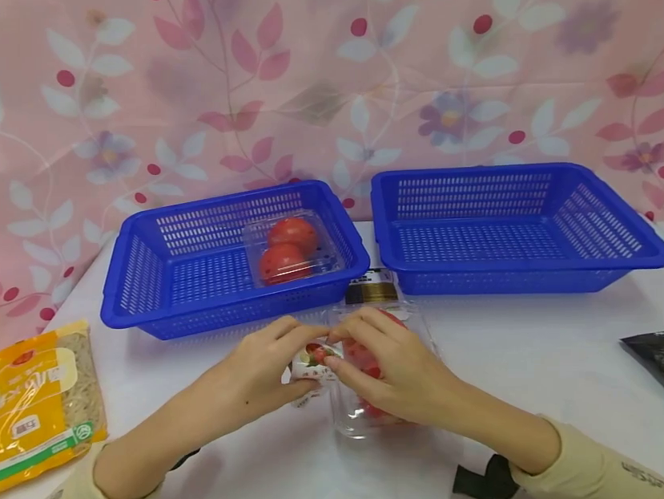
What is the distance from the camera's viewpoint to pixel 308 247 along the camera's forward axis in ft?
1.894

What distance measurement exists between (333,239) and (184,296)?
0.261 m

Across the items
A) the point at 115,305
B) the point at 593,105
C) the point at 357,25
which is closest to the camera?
the point at 115,305

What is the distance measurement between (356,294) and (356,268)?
82mm

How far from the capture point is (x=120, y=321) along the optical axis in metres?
0.432

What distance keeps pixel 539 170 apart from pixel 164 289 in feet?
2.168

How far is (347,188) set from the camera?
0.709 meters

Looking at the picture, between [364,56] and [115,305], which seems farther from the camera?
[364,56]

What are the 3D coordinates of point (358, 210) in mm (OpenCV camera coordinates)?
(50, -83, 728)

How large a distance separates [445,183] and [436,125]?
0.109 metres

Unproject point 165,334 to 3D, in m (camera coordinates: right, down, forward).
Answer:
(-0.231, 0.131, 0.503)

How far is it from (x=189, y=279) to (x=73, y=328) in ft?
0.603

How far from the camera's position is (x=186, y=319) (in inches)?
18.63

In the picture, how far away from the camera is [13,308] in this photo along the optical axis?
20.25 inches

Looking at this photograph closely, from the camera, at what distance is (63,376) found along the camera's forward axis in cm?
45.5

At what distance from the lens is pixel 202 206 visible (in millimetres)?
630

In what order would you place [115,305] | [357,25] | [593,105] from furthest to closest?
[593,105] > [357,25] > [115,305]

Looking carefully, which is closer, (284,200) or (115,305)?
(115,305)

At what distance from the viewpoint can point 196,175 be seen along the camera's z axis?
0.672 m

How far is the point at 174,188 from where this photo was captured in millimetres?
693

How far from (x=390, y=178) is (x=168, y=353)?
1.541 ft

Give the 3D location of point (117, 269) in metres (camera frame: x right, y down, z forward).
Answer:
(-0.296, 0.031, 0.499)

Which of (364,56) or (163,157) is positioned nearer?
(364,56)
